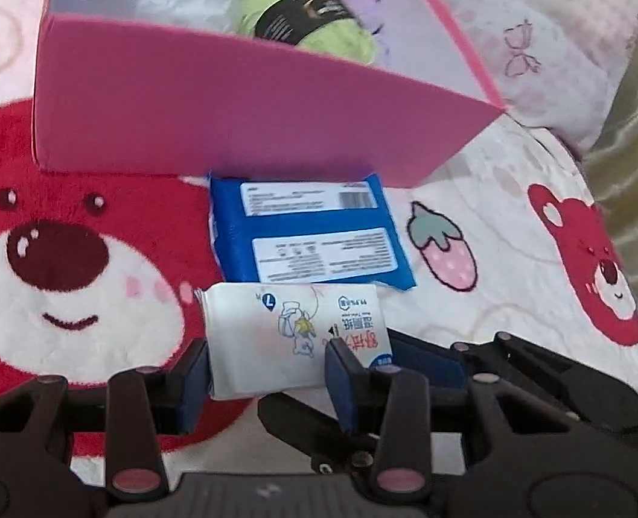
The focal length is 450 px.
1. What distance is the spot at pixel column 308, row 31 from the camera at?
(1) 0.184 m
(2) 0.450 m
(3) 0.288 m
(3)
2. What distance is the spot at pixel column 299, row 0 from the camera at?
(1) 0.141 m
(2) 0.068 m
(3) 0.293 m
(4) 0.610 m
(3)
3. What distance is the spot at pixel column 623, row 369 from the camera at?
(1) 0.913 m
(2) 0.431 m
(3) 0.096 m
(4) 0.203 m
(2)
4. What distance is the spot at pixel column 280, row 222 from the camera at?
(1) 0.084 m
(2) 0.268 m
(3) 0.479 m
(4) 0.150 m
(2)
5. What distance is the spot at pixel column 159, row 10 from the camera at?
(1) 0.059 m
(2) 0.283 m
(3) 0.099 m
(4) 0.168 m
(2)
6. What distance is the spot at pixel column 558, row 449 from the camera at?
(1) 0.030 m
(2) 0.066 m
(2)
